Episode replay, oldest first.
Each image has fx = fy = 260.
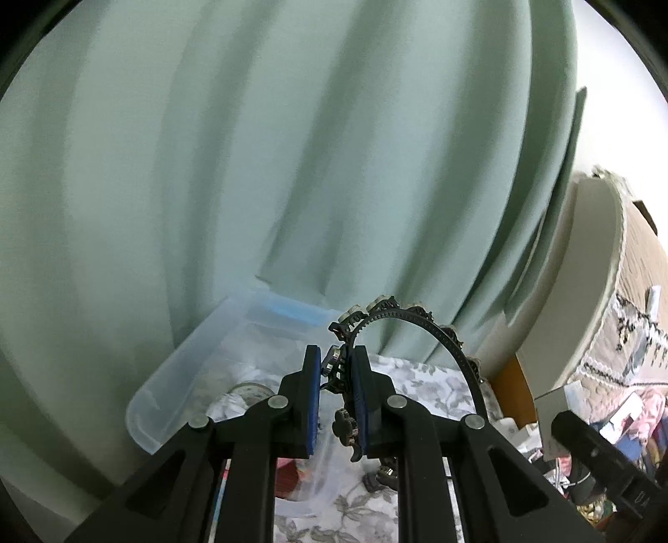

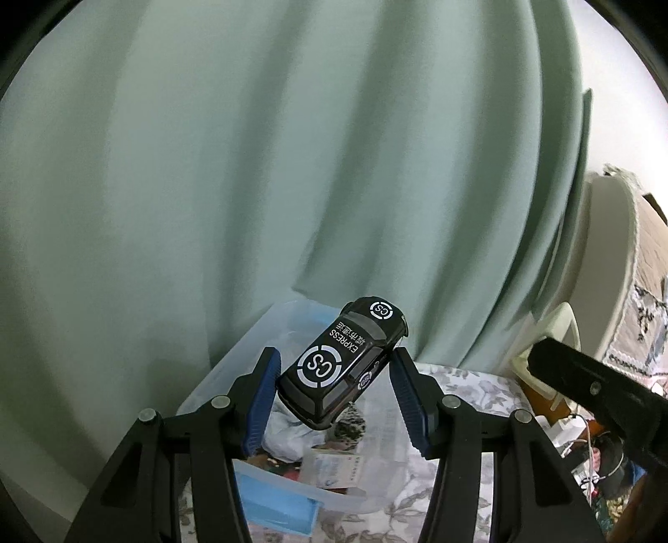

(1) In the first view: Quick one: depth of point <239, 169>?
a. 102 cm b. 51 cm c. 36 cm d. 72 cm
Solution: c
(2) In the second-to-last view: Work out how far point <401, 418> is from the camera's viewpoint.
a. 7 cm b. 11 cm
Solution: a
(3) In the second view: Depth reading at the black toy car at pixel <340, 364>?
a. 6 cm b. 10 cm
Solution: b
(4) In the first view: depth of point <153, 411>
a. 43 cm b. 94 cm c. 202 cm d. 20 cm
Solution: d
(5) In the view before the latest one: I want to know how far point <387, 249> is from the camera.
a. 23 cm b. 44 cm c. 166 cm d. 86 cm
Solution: b
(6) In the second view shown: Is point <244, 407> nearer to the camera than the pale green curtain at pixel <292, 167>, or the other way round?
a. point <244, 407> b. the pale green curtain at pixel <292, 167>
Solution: a
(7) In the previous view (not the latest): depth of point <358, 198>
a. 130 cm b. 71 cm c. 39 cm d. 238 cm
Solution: c
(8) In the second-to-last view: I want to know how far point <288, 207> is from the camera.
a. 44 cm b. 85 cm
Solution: a
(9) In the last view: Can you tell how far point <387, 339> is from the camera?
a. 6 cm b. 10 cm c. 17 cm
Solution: b
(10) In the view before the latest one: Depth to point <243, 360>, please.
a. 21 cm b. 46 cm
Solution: b
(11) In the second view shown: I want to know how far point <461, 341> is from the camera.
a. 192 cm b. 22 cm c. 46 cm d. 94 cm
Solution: c
